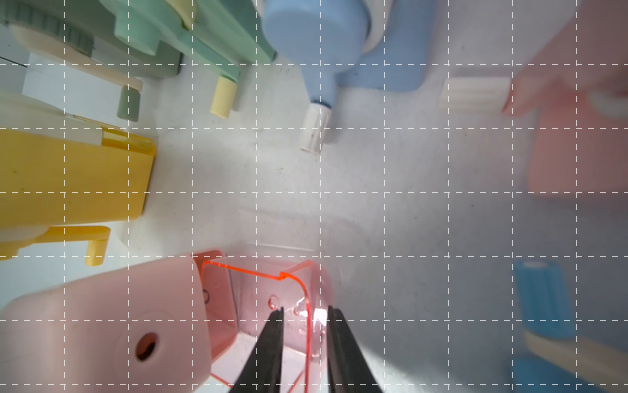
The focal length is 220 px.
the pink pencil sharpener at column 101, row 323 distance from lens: 0.070 m.
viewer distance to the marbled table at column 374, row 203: 0.105 m.
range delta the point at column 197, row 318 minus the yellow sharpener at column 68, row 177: -0.034 m.
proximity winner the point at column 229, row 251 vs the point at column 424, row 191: The point at column 424, row 191.
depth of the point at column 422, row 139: 0.097 m.
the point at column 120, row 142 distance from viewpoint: 0.146 m.
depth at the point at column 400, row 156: 0.100 m.
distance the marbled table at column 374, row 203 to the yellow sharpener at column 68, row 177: 0.173 m.
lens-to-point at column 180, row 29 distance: 0.092 m.
